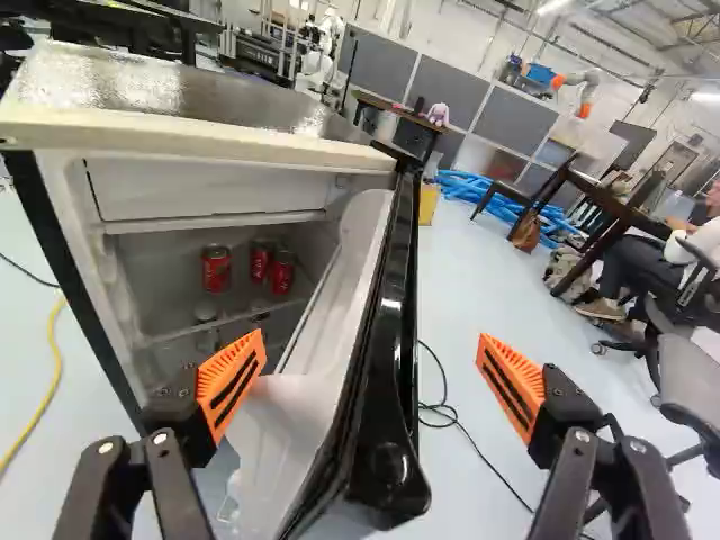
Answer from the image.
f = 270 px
The real-world distance between the red can at 216,255 and the fridge at 259,146 is approximately 351 mm.
Measured along its longest side, the red can at 216,255 is about 108 mm.
Of the fridge and the red can at 216,255, the one farther from the camera is the red can.
